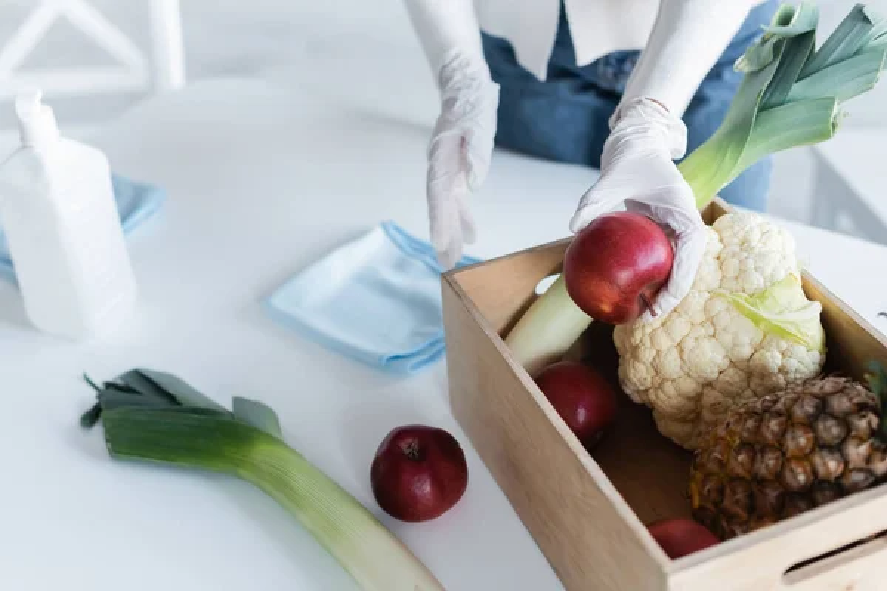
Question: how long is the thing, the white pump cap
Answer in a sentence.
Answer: The maximum extent of the white pump cap is roughly 46 millimeters.

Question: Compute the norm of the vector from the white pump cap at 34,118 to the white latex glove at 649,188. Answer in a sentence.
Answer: The white latex glove at 649,188 lies at a distance from the white pump cap at 34,118 of about 502 millimeters.

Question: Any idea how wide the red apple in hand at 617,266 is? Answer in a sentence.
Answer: To grasp the red apple in hand at 617,266, the gripper must open about 73 millimeters.

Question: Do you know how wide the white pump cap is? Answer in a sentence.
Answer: To fit around the white pump cap, the fingers should spread 28 millimeters.

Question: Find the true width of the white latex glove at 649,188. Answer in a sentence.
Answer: Edge to edge, the white latex glove at 649,188 spans 86 millimeters.

